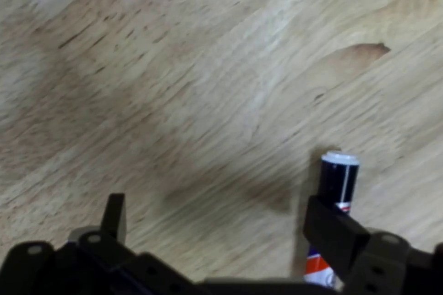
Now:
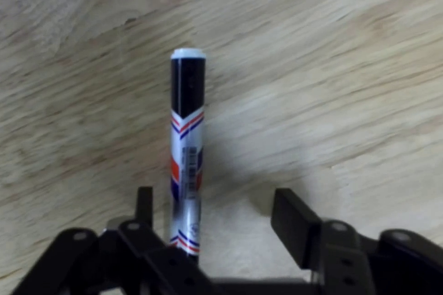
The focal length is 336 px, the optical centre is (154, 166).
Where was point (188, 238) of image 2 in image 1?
hidden
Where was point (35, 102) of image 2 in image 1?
[232, 191]
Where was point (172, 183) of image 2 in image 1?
hidden
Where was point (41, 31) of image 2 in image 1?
[231, 126]
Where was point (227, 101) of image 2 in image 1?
[421, 149]
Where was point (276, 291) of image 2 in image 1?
on the gripper
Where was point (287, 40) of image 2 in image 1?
out of view
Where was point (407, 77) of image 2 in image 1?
out of view
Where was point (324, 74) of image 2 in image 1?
out of view
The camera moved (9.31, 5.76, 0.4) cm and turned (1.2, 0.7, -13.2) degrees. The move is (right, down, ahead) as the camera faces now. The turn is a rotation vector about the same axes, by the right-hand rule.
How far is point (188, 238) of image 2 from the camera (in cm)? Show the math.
In image 1: hidden, so can't triangulate
Depth ≈ 16.6 cm
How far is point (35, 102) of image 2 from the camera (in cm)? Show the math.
In image 1: (232, 191)
Lens distortion: small
Corrected for the turn = (232, 191) rotated by (-1.2, -0.7, 13.2) degrees = (219, 215)
Parallax in x = 219 - 35 = 184 px
Pixels from centre = 219 - 154 = 65 px
Depth = (focal length * move right - pixels from centre * move ahead) / parallax = (336 * 9.31 - 65 * 0.4) / 184 = (3128.16 - 26) / 184 = 3102.16 / 184 = 16.9 cm
